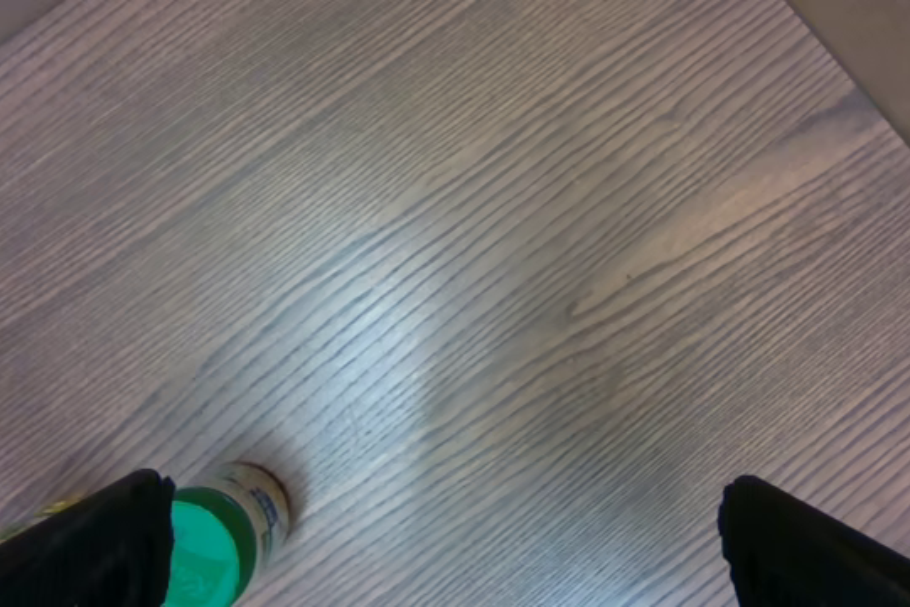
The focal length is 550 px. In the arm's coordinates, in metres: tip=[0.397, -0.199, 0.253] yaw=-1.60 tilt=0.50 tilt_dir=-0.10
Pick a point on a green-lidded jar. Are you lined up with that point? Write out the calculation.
Green-lidded jar: pixel (231, 511)
Spot straight below the gripper: (446, 384)
Gap right in the picture ≈ -0.109 m
Gap up in the picture ≈ -0.059 m
Picture right, in the arm's axes = (cos(yaw), sin(yaw)) = (cos(-1.60), sin(-1.60)) = (-0.029, -1.000)
Picture up, in the arm's axes = (-sin(yaw), cos(yaw)) = (1.000, -0.029)
Move = gap right × picture right + gap up × picture up = -0.109 × (-0.029, -1.000) + (-0.059) × (1.000, -0.029) = (-0.056, 0.111) m
Target = tip + move = (0.397, -0.199) + (-0.056, 0.111) = (0.341, -0.088) m
Length of the move = √((-0.056)² + 0.111²) = 0.124 m
Lined up (within 0.02 m)? 0.124 ≥ 0.02, so no
